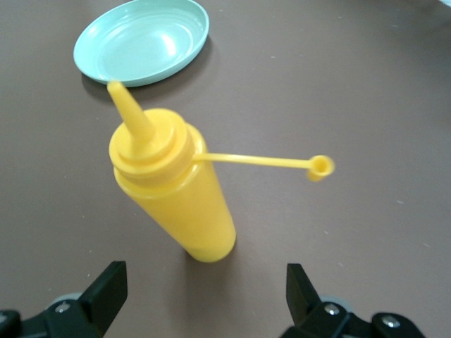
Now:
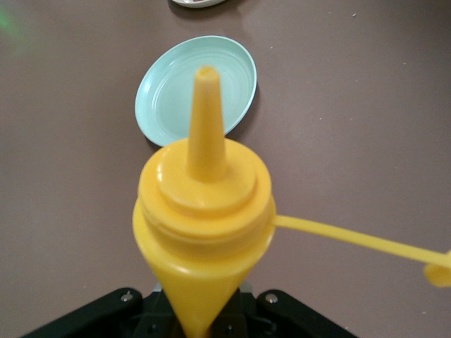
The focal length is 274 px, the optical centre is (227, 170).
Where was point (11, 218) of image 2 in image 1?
out of view
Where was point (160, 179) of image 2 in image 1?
moved
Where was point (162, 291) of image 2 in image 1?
on the gripper
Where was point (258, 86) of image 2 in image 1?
[210, 39]
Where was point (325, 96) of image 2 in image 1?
[275, 45]
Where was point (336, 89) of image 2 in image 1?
[284, 40]
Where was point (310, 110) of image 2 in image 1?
[261, 54]
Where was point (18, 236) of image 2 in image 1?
out of view
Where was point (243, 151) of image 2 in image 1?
moved
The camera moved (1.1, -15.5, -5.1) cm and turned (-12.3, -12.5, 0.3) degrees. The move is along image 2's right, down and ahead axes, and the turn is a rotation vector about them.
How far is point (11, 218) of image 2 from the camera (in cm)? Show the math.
Match in image 1: out of view, so can't triangulate
Depth ≈ 47.6 cm
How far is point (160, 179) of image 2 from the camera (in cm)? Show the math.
Match in image 1: it moved, so can't triangulate
Depth ≈ 8.5 cm
